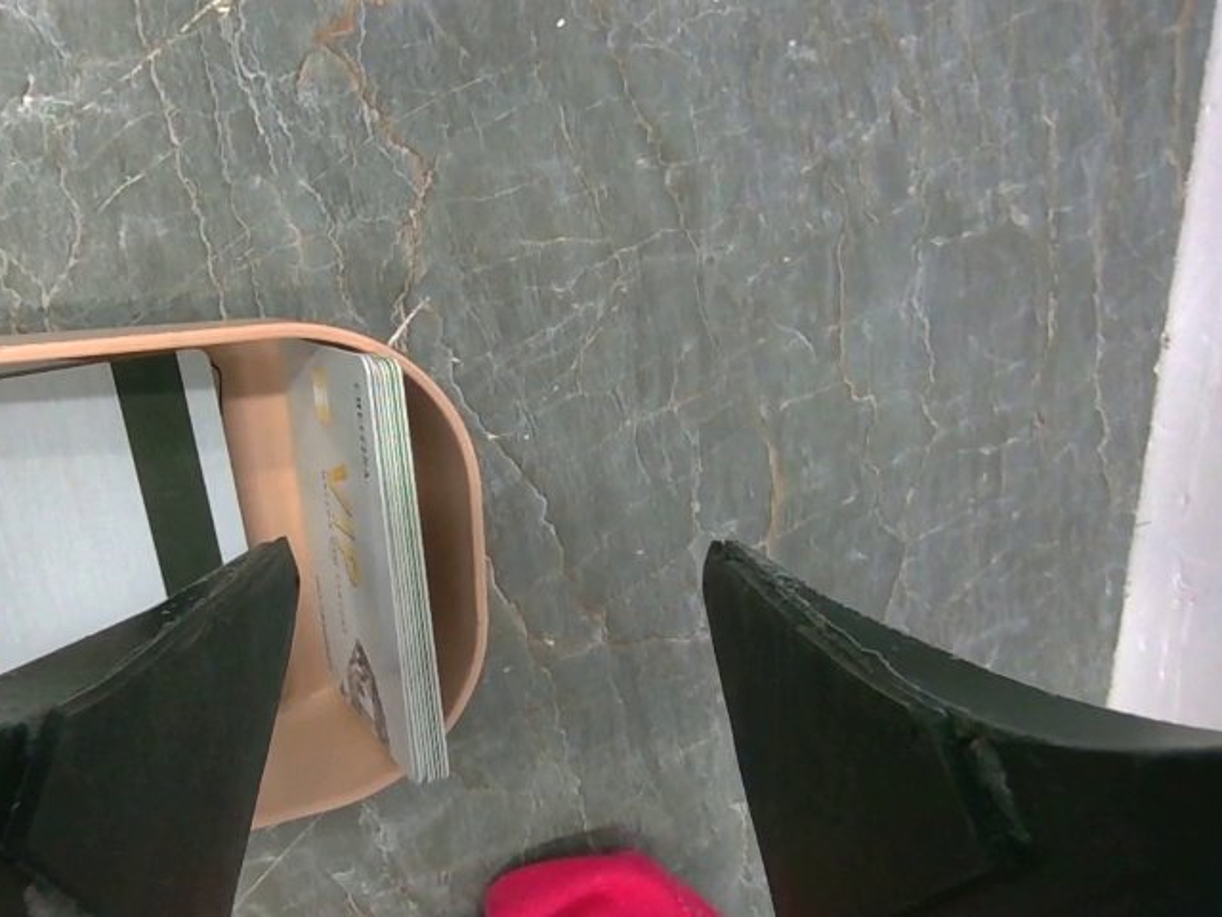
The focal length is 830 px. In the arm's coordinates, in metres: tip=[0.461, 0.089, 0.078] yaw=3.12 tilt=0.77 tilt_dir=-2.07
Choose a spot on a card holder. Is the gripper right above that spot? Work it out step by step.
Card holder: at (333, 765)
Where the gripper would land: (446, 514)
Offset right in the picture ≈ -0.026 m
Offset up in the picture ≈ -0.056 m
Picture right, in the arm's axes = (cos(yaw), sin(yaw)) = (cos(3.12), sin(3.12)) = (-1.000, 0.022)
Picture up, in the arm's axes = (-sin(yaw), cos(yaw)) = (-0.022, -1.000)
Move = offset right × picture right + offset up × picture up = -0.026 × (-1.000, 0.022) + (-0.056) × (-0.022, -1.000) = (0.027, 0.055) m
Goal = tip + move = (0.461, 0.089) + (0.027, 0.055) = (0.488, 0.144) m
Length of the move = √(0.027² + 0.055²) = 0.061 m
Lined up (within 0.02 m)? 0.061 ≥ 0.02, so no
